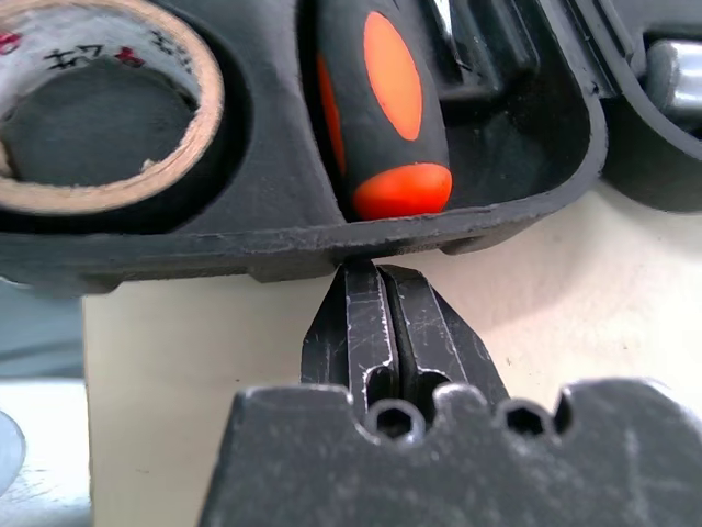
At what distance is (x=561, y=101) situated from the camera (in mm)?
108

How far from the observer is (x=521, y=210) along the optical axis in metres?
0.087

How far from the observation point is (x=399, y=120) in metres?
0.092

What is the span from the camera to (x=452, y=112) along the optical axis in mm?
120

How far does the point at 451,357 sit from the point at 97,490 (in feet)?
0.287

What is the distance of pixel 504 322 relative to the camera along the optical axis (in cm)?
11.4

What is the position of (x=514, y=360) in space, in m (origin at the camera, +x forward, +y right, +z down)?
(0.110, 0.042, 0.025)

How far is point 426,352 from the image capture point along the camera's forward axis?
66mm

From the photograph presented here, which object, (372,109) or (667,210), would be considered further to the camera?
(667,210)

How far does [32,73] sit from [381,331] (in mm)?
91

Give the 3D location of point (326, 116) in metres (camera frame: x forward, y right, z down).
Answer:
(0.097, -0.005, -0.032)

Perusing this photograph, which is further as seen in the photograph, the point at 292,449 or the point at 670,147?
the point at 670,147

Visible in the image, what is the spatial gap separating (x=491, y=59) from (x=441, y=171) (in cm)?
4.9

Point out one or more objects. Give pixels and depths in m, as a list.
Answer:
- tape roll (99, 111): 0.094 m

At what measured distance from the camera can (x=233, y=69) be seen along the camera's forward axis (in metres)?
0.092

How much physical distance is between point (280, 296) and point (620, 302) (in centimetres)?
9.1

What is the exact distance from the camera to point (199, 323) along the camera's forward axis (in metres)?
0.109

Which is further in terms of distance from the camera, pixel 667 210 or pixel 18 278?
pixel 667 210
